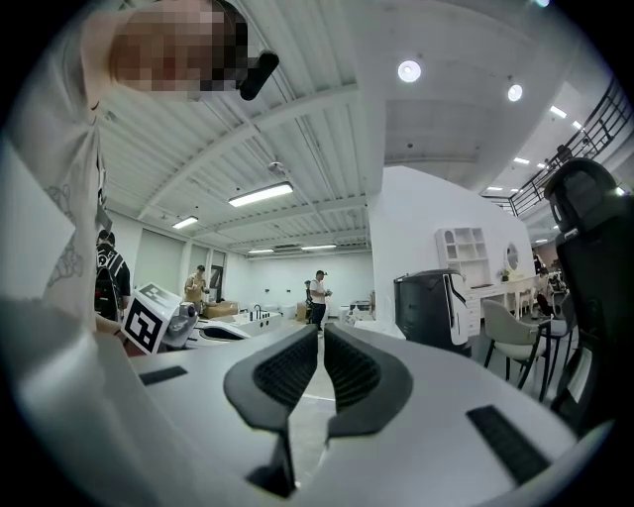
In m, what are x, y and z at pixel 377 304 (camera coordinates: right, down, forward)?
(0.785, 0.718, 1.922)

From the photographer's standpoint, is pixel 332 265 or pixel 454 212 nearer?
pixel 454 212

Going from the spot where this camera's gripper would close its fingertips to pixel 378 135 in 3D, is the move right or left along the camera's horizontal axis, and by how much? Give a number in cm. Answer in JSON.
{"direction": "right", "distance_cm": 58.9}

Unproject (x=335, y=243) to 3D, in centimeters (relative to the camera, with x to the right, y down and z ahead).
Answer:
(47.2, -29.4, 479.1)

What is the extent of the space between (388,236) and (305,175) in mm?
1575

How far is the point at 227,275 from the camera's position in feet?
16.29

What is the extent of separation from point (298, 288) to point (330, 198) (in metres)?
3.31

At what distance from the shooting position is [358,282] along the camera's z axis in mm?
4813

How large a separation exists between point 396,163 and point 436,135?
1.89m

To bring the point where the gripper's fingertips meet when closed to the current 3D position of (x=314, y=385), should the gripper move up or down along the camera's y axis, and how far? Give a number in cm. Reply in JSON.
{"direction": "down", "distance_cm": 179.6}

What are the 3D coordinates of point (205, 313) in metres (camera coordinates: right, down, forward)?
(-3.642, 1.939, 3.865)

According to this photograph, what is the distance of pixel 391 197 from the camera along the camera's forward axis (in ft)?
9.17

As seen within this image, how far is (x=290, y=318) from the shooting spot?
16.403 feet

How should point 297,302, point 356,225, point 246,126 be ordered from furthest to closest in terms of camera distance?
point 297,302
point 356,225
point 246,126

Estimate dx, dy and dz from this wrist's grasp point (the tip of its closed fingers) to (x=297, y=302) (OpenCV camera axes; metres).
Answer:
(-0.779, 1.671, 4.841)

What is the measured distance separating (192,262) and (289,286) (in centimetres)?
344.8

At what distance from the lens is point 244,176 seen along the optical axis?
2.08 metres

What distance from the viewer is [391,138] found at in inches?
166.78

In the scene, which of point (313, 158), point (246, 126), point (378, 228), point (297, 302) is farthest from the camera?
point (297, 302)

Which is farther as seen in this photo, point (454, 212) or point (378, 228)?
point (454, 212)

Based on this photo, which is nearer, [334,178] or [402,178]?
[334,178]

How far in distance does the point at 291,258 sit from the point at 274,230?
50.58 inches

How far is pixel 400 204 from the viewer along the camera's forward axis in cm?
273.0

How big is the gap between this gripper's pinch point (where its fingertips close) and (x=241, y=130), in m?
1.86

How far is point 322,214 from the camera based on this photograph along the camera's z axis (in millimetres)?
3381

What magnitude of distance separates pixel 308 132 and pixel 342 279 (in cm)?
424.2

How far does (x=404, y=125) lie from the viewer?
3644mm
